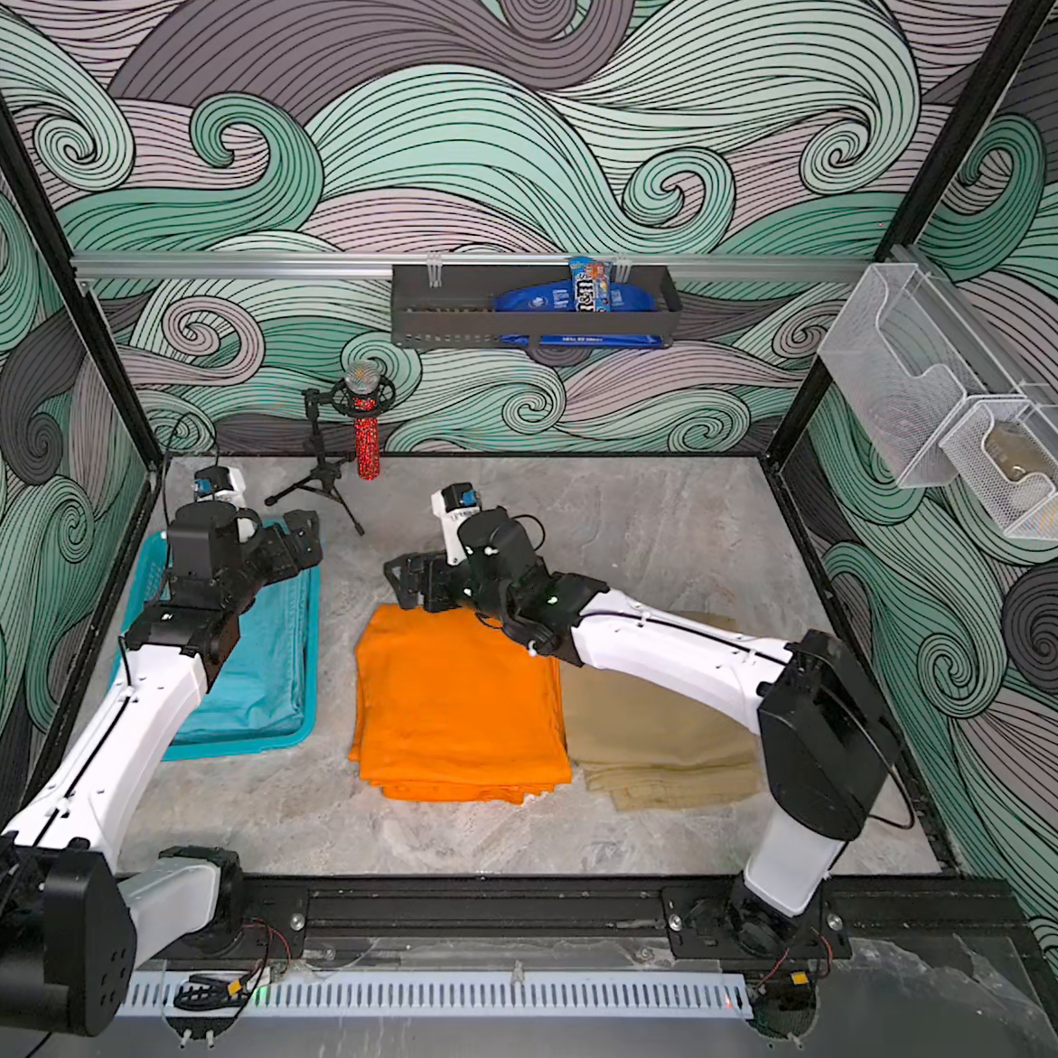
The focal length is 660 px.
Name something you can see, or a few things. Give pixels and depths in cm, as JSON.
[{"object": "black base rail", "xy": [274, 920], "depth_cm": 74.0}]
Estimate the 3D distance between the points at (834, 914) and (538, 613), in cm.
51.7
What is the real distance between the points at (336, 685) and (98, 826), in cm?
52.7
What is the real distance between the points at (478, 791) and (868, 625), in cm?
67.2
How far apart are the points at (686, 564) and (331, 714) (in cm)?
61.9
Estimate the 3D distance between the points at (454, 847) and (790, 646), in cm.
50.0
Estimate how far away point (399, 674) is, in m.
0.925
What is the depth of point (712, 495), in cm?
118.0
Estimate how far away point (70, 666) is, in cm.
100.7
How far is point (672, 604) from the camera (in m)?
1.026
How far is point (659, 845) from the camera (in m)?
0.806
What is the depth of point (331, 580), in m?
1.067
